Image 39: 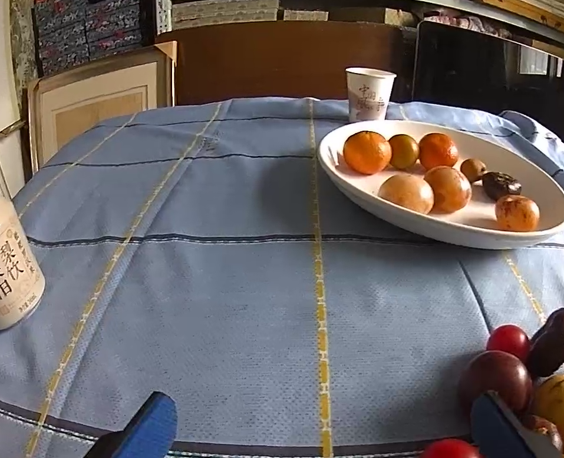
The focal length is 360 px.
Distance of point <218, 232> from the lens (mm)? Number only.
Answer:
289
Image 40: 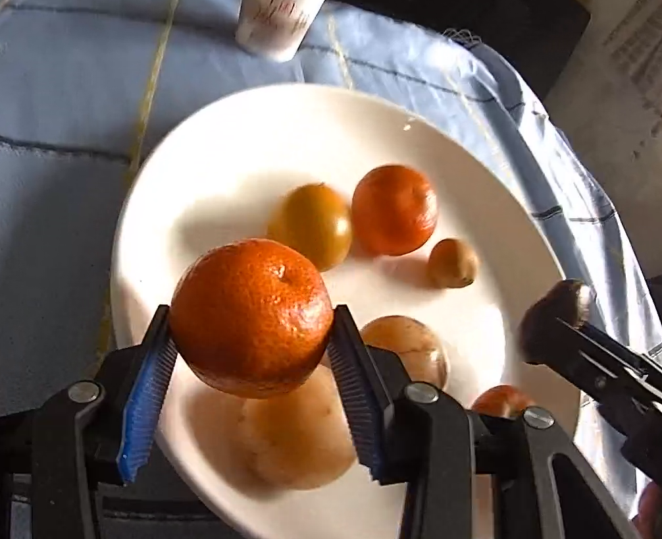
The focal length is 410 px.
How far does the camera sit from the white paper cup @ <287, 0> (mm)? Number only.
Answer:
245
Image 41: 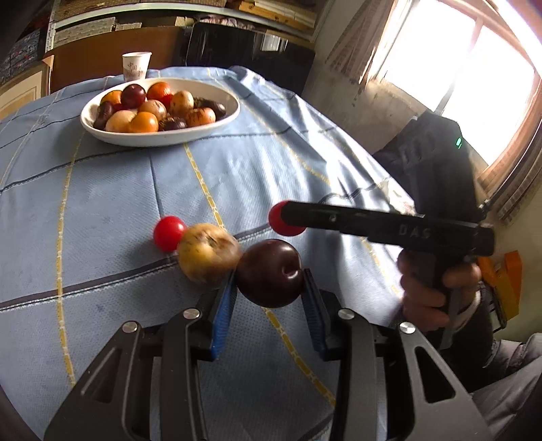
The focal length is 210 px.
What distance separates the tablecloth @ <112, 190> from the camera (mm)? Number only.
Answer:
166
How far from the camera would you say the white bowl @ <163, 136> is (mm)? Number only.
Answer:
191
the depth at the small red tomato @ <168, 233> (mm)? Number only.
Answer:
141
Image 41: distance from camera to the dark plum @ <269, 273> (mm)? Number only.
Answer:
109
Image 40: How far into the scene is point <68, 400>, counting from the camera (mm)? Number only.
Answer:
68
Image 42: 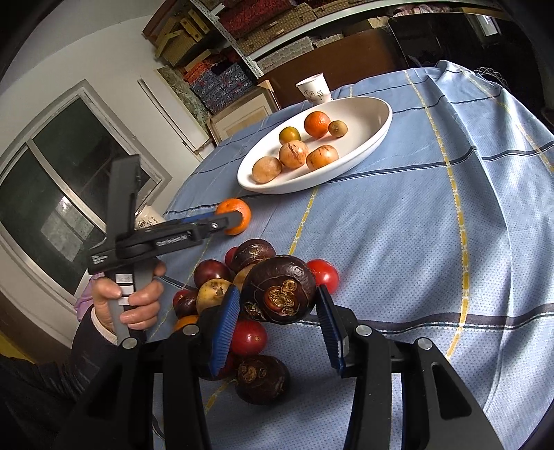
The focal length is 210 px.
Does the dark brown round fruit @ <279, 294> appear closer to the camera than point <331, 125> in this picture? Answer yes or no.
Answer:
Yes.
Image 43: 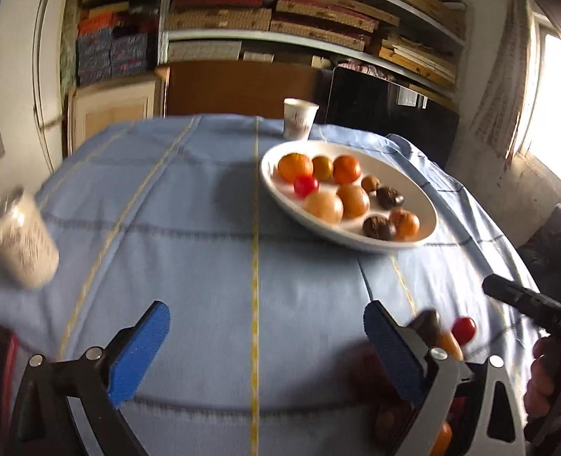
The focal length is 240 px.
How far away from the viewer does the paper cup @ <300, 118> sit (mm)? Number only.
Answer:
450
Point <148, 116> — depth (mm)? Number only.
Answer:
1020
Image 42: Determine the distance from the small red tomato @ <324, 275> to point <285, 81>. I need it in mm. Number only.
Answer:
1414
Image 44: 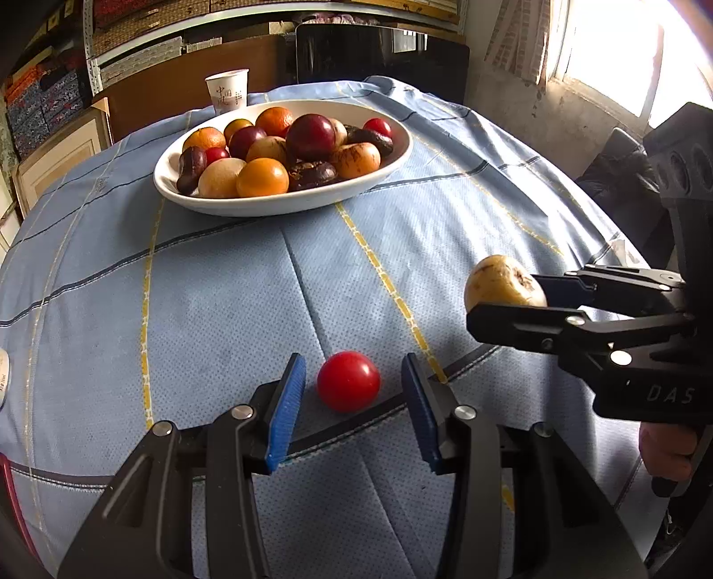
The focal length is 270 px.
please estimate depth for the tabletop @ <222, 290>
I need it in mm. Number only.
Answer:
159
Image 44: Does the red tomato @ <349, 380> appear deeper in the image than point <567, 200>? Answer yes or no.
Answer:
No.
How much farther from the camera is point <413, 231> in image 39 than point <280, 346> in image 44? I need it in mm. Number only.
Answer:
117
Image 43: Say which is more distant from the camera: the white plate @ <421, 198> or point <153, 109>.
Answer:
point <153, 109>
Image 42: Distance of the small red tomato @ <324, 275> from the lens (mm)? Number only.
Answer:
146
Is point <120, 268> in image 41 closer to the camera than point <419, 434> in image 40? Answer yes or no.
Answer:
No.
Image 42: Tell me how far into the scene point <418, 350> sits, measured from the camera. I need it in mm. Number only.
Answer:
61
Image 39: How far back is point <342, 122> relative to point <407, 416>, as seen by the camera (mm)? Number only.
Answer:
391
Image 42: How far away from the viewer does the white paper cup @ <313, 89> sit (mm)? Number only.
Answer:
402
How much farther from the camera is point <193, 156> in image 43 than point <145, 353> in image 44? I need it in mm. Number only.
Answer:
243
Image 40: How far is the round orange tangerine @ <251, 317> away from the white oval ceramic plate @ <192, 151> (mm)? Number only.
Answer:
103
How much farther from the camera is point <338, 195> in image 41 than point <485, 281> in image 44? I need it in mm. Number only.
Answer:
152
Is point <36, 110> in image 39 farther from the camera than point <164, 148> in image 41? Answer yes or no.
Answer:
Yes.
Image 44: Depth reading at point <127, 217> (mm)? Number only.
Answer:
201
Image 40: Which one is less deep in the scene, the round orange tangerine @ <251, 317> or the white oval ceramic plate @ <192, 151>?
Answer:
round orange tangerine
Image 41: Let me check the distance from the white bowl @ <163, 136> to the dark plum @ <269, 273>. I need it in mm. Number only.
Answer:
186
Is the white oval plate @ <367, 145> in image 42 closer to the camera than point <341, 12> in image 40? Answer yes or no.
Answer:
Yes.
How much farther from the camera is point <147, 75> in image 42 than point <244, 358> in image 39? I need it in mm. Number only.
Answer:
882
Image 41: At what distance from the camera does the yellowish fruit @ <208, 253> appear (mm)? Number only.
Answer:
126
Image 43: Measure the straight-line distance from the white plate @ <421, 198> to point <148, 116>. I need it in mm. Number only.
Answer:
1269
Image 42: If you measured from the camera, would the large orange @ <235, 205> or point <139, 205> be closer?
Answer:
large orange @ <235, 205>
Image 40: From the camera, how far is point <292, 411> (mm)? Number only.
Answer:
124
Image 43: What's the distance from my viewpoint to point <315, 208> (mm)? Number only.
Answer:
248
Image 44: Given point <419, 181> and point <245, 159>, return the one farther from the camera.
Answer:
point <419, 181>
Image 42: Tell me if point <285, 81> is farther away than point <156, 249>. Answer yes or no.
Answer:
Yes.
